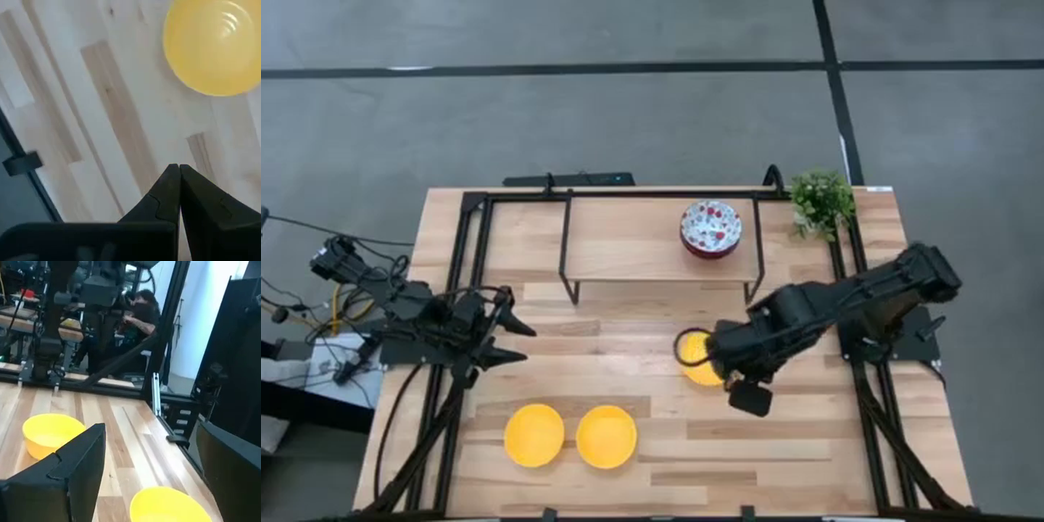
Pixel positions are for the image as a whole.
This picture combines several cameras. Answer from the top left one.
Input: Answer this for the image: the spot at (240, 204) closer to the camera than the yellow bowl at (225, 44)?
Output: yes
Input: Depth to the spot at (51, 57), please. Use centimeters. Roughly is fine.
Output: About 31 cm from the camera.
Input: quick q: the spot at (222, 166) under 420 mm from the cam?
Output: yes
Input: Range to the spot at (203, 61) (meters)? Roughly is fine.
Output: It's roughly 0.27 m from the lens.
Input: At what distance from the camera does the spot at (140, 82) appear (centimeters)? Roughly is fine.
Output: I'd estimate 30 cm.
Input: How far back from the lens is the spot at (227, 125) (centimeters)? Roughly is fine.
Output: I'd say 29 cm.
